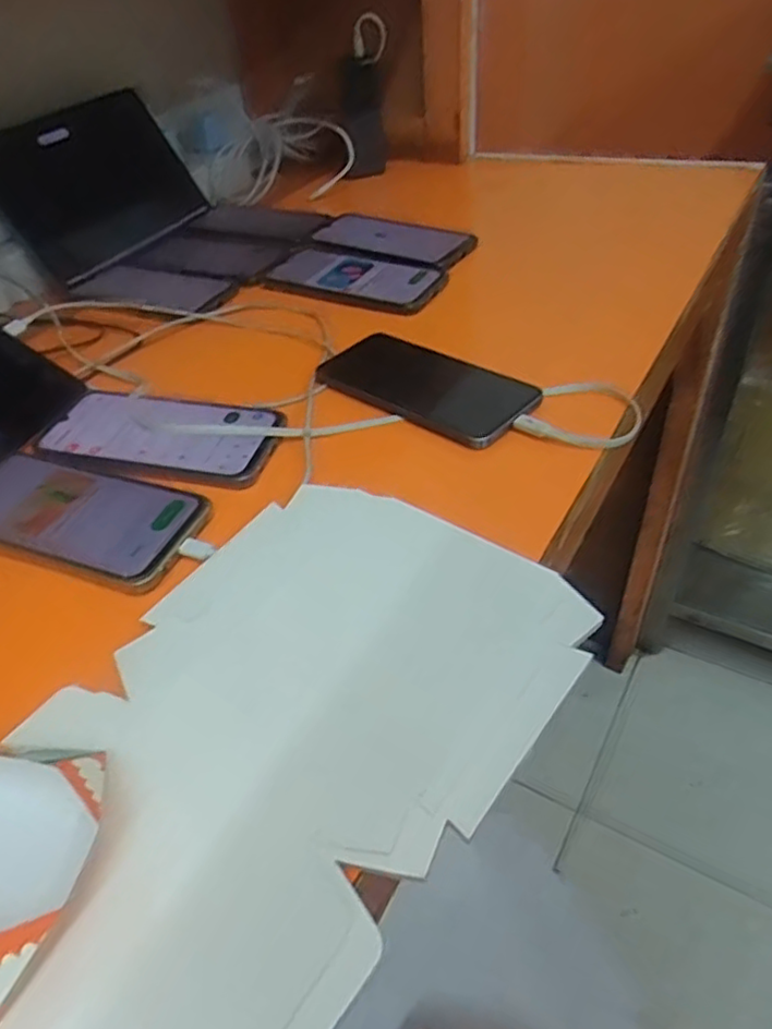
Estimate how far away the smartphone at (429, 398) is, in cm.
52.2
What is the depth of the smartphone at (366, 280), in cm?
67.7
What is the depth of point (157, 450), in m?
0.496
